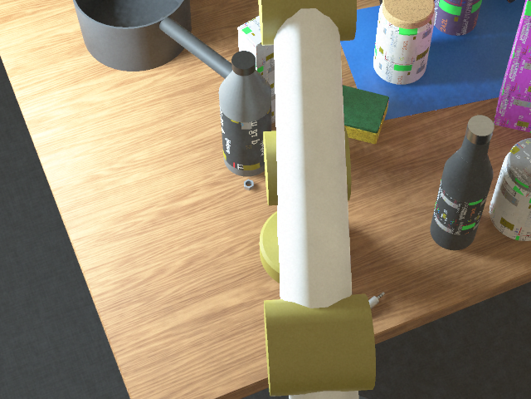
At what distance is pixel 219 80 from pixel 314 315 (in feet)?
2.234

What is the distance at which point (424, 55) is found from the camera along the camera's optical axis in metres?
1.482

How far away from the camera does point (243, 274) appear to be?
1.356 m

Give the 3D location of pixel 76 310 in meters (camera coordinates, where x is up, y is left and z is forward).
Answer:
(-0.237, 0.403, 2.233)

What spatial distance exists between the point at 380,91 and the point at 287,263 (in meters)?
0.620

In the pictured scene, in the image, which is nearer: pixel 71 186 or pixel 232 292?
pixel 232 292

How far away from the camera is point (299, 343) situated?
910mm

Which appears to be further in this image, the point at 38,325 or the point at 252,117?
the point at 38,325

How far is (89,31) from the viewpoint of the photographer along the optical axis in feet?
4.930

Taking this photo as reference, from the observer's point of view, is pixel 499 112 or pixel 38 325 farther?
pixel 38 325

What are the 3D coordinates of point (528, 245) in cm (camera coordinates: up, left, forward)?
(-6.1, -34.7, 137.5)

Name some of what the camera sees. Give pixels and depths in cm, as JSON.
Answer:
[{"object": "jar", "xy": [403, 39], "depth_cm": 143.7}]

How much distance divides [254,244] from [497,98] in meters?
0.426

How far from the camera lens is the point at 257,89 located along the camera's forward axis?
4.301 feet

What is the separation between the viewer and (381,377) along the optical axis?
2.141 m

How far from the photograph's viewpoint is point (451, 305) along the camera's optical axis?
1331 millimetres

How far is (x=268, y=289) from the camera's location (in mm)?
1343
